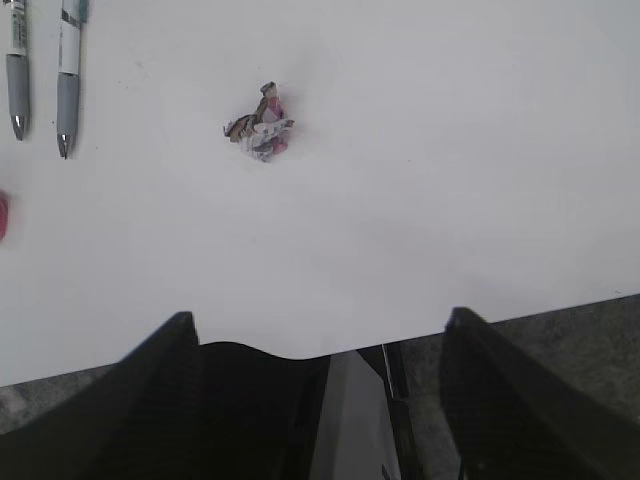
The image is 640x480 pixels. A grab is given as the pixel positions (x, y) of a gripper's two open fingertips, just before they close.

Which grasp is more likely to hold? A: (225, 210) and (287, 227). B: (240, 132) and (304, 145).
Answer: B

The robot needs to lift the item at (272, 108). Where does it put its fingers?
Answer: [[244, 112], [312, 126]]

